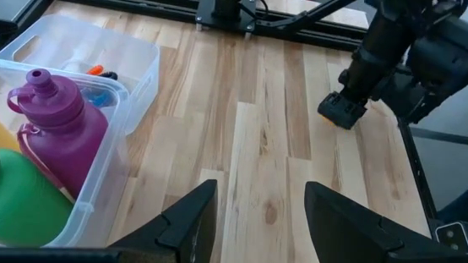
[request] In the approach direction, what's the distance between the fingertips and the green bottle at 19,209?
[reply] Approximately 0.103 m.
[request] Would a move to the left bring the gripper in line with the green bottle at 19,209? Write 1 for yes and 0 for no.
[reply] 1
